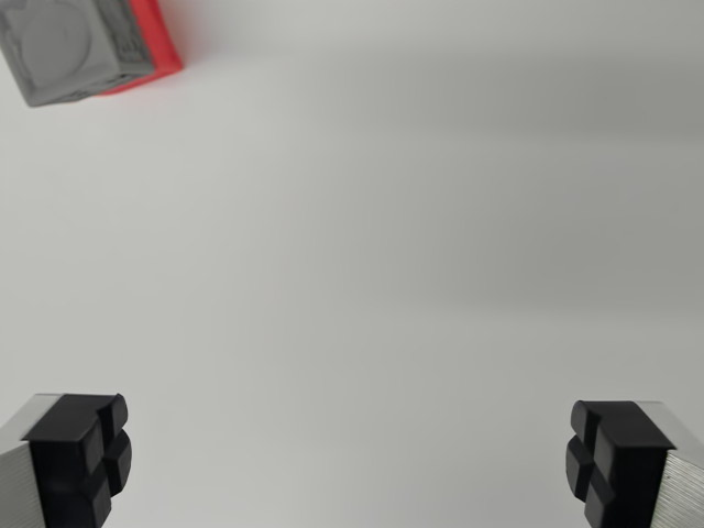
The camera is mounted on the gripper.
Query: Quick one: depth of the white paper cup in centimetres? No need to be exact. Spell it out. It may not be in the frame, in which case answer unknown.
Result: unknown
Query: Is the gap between the camera and pixel <157, 298> smaller than 20 centimetres?
Result: no
Query: Please tell me whether the grey cube or pixel <616, 101> is farther from the camera. It may not be in the frame, in which case answer unknown.
Result: pixel <616, 101>
Query: Are the camera and pixel <421, 454> separated by more than 100 centimetres?
Result: no
Query: Give the pixel coordinates of a red cube. It may not be in the frame, in which case answer unknown.
Result: <155, 42>
